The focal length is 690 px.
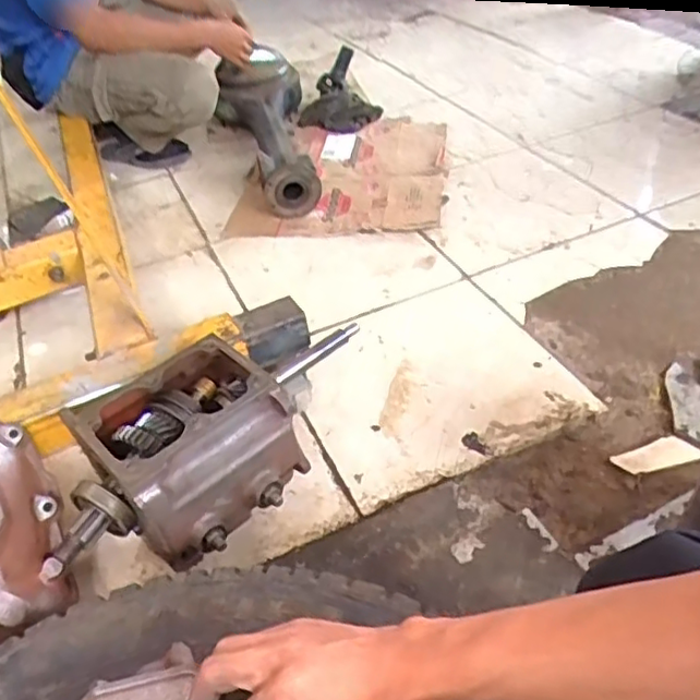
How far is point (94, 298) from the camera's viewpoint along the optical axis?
106.3 cm

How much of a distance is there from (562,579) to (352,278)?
691 mm

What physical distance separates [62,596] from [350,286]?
739mm

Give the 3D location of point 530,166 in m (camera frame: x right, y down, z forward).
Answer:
(0.409, -0.417, 1.568)

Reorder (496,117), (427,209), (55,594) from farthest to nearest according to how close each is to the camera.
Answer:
(496,117) > (427,209) > (55,594)

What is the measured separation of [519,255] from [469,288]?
14.2cm

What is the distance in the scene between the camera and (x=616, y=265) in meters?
1.28

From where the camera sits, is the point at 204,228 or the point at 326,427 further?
the point at 204,228

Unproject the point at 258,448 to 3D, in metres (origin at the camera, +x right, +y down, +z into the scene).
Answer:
(-0.107, 0.116, 0.811)

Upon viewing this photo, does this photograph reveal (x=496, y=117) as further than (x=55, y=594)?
Yes

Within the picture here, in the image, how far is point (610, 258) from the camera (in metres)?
1.29

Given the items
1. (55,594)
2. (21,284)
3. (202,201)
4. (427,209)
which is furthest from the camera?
(202,201)

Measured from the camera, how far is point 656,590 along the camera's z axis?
39.0 cm

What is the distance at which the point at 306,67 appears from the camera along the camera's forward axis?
2132mm

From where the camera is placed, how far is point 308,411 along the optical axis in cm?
103.8

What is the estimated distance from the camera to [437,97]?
2016 mm

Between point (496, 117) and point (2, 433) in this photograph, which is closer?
point (2, 433)

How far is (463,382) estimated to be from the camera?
42.53 inches

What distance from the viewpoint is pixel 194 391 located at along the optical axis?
880mm

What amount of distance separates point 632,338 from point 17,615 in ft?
3.09

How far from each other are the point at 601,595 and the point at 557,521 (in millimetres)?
473

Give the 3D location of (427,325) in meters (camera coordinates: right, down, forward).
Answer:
(0.134, -0.042, 1.185)

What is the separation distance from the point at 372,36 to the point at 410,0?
0.18 m
